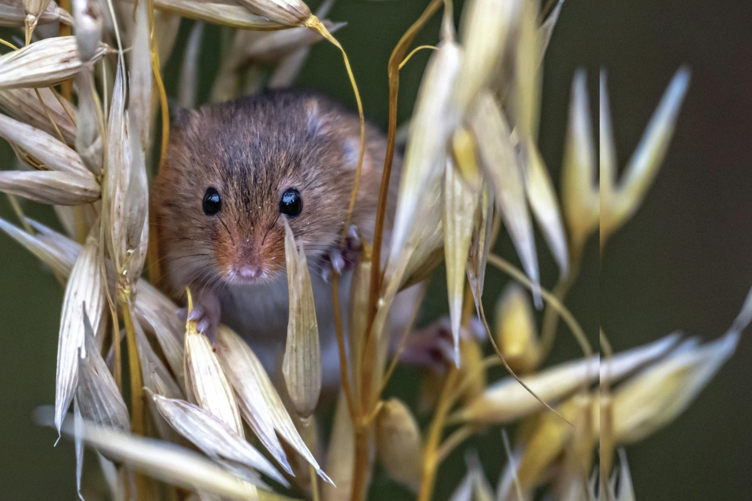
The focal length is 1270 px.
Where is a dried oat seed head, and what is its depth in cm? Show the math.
Pixel: (76, 318)
Opposite edges: (58, 430), (95, 231)
Size in the image = sqrt((95 - 58)^2 + (430 - 231)^2) = 202 px
Real size ≈ 1.7 cm
Distance from the camera = focal length * real size / size in the image = 1270 * 1.7 / 202 = 10.7 cm
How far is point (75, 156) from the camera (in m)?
0.110
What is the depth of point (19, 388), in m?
0.158
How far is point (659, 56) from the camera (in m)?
0.151
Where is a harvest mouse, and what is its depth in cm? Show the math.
Pixel: (250, 209)
Opposite edges: (234, 329), (297, 92)
Size in the image = sqrt((297 - 234)^2 + (329 - 92)^2) = 245 px
Real size ≈ 2.8 cm
Distance from the camera = focal length * real size / size in the image = 1270 * 2.8 / 245 = 14.5 cm
